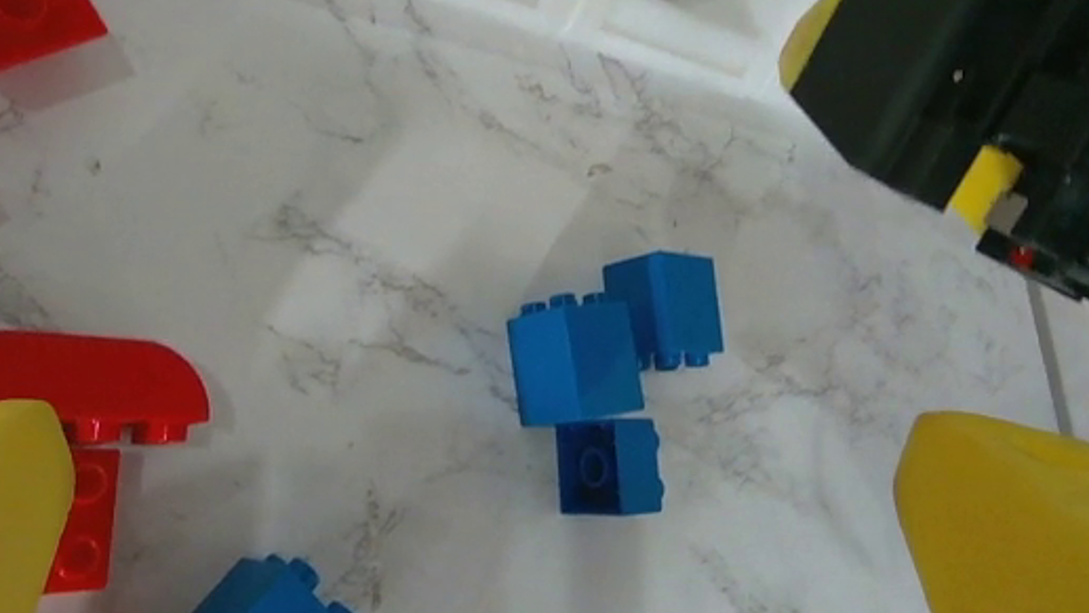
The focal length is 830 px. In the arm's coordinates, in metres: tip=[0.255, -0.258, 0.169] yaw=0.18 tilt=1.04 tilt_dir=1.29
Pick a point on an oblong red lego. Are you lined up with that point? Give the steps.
Oblong red lego: pixel (108, 384)
Spot straight below the gripper: (115, 475)
Error right in the image ≈ -0.013 m
Error up in the image ≈ 0.020 m
Image right, in the arm's axes = (cos(yaw), sin(yaw)) = (cos(0.18), sin(0.18)) = (0.984, 0.179)
Image up, in the arm's axes = (-sin(yaw), cos(yaw)) = (-0.179, 0.984)
Move = error right × image right + error up × image up = -0.013 × (0.984, 0.179) + 0.020 × (-0.179, 0.984) = (-0.016, 0.017) m
Target = tip + move = (0.255, -0.258) + (-0.016, 0.017) = (0.239, -0.241) m
Length of the move = √((-0.016)² + 0.017²) = 0.023 m
Lined up (within 0.02 m)? 0.023 ≥ 0.02, so no
